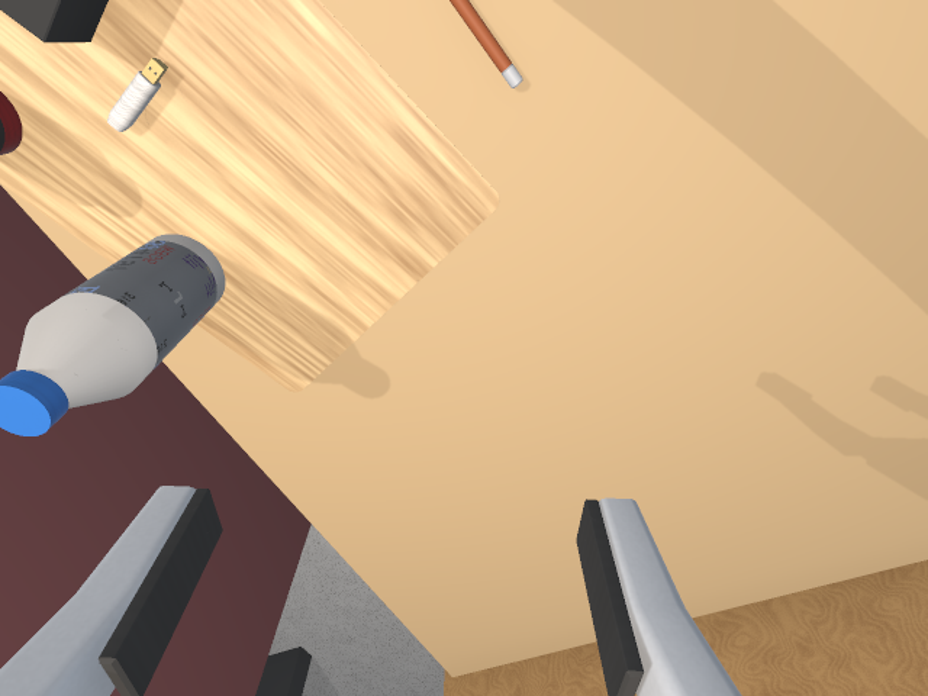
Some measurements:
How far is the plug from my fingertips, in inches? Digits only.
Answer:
13.4
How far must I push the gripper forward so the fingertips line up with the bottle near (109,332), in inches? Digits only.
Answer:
6.7
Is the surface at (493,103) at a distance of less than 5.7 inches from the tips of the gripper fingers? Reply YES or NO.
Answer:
NO
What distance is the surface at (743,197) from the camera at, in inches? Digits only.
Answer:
13.9
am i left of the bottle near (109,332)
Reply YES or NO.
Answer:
NO
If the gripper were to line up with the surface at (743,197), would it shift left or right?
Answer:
right
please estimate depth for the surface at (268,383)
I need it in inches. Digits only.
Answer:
17.2
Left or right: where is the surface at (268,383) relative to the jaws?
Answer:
left
